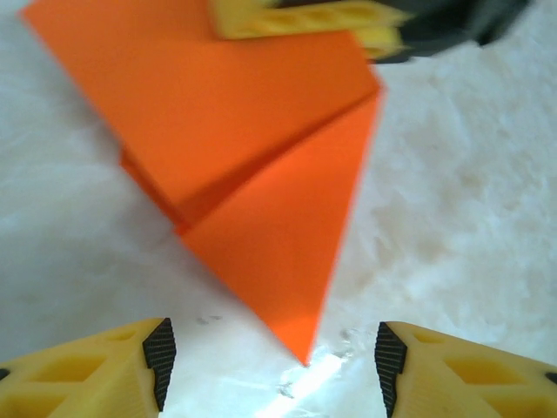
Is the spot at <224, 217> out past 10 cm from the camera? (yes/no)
Yes
